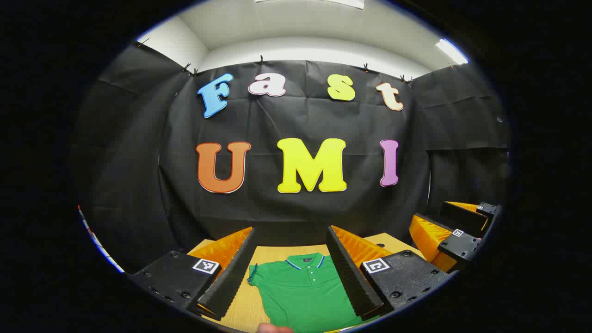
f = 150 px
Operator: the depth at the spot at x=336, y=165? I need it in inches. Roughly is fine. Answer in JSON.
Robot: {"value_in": 28}
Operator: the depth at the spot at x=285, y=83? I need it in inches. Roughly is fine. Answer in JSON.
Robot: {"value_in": 28}
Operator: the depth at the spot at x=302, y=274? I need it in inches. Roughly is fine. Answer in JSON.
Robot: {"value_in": 16}
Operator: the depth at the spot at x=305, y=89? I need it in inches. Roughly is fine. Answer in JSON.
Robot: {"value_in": 28}
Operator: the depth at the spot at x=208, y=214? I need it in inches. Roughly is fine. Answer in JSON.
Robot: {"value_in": 25}
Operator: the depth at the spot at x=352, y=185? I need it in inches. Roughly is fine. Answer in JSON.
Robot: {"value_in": 28}
